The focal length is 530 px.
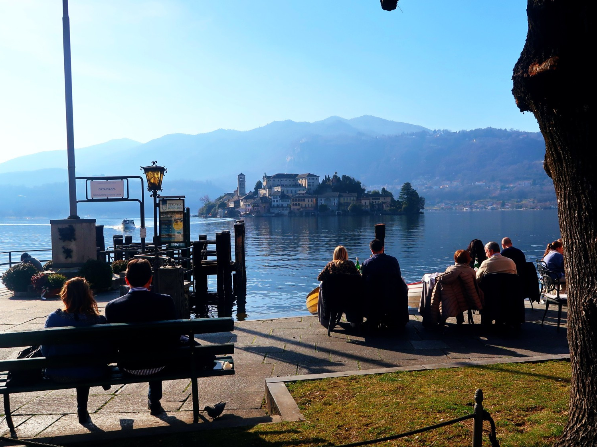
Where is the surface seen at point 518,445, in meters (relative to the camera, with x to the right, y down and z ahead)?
(1.43, 1.45, 3.39)

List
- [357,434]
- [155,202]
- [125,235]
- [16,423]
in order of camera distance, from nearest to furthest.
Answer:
[357,434], [16,423], [155,202], [125,235]

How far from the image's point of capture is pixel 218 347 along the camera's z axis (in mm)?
4274

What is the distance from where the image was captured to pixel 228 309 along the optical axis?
17.5 meters

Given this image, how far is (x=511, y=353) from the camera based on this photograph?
654cm

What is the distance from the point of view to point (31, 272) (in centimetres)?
1435

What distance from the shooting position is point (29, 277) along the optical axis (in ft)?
46.8

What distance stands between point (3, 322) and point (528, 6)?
1016 centimetres

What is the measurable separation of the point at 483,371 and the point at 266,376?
7.55 ft

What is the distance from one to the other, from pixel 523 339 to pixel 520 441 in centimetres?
426

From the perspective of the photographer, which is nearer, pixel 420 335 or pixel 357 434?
pixel 357 434

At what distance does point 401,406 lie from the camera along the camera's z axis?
4317 millimetres

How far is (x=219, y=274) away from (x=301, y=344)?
10452 mm

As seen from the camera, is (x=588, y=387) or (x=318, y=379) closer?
(x=588, y=387)

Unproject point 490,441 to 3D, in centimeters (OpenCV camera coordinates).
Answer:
(117, 133, 318)

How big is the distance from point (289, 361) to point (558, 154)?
13.9 feet

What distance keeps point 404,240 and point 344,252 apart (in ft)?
208

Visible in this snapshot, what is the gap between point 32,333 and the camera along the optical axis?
3.81m

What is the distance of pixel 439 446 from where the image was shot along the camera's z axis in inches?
137

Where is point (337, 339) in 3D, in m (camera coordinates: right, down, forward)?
(0.56, 1.67, 7.65)

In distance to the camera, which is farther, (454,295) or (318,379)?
(454,295)

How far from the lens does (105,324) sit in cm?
410

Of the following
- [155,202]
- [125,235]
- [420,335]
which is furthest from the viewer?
[125,235]
